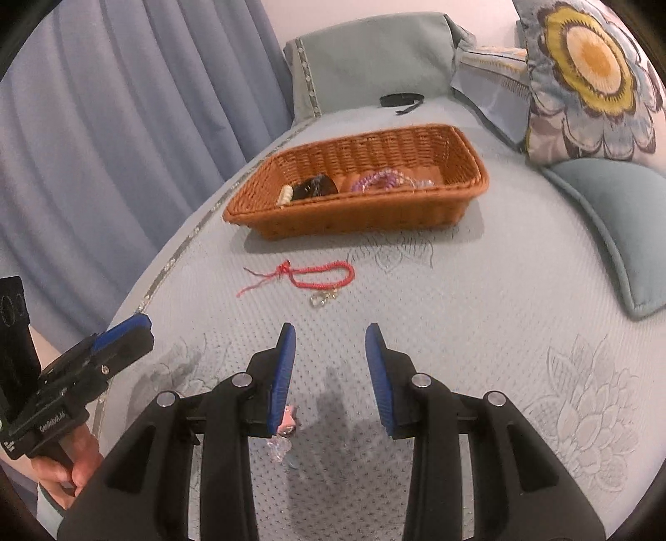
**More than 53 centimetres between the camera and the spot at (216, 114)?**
Yes.

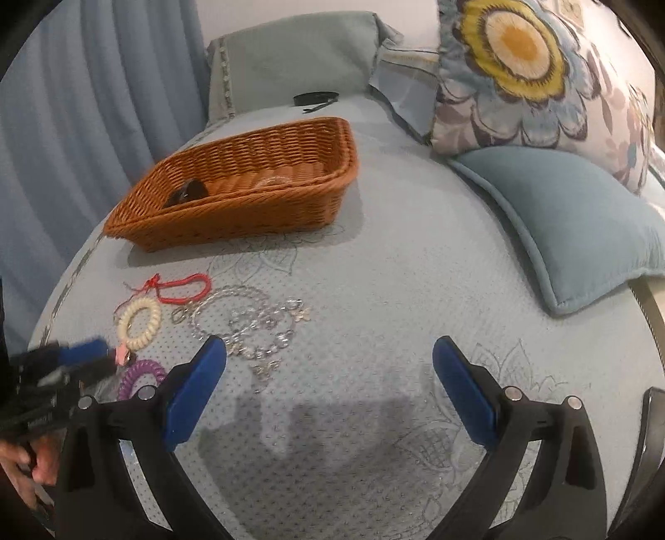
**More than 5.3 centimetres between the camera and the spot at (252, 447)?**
Yes.

